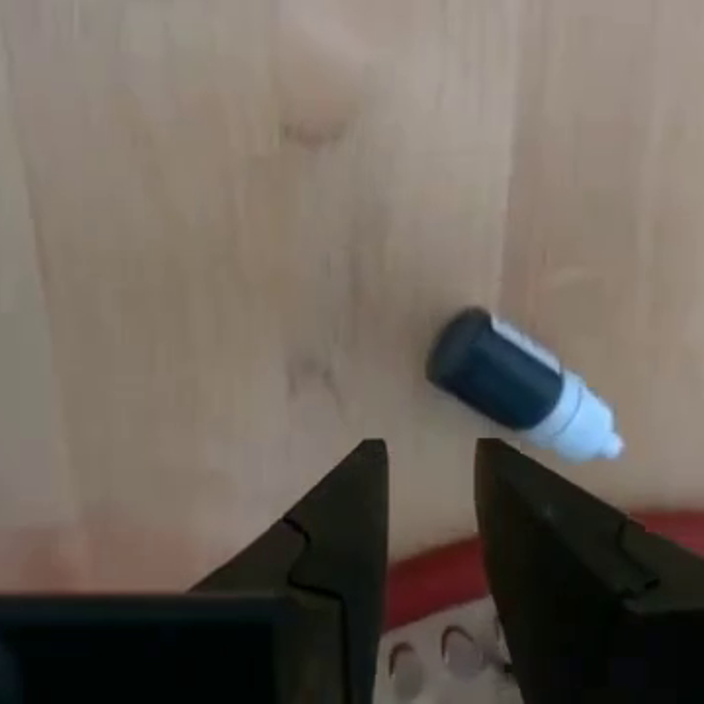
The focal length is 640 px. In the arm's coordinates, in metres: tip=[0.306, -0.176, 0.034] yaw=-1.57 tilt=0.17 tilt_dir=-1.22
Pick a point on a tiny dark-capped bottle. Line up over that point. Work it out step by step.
Tiny dark-capped bottle: pixel (523, 384)
Going straight down, the gripper lands at: (390, 391)
Gap right in the image ≈ 0.024 m
Gap up in the image ≈ 0.007 m
Image right, in the arm's axes = (cos(yaw), sin(yaw)) = (cos(-1.57), sin(-1.57)) = (0.001, -1.000)
Image up, in the arm's axes = (-sin(yaw), cos(yaw)) = (1.000, 0.001)
Move = gap right * image right + gap up * image up = 0.024 * (0.001, -1.000) + 0.007 * (1.000, 0.001) = (0.007, -0.024) m
Goal = tip + move = (0.306, -0.176) + (0.007, -0.024) = (0.313, -0.200) m
Length of the move = sqrt(0.007^2 + (-0.024)^2) = 0.025 m
Lined up to begin with (within 0.02 m)? 0.025 >= 0.02, so no
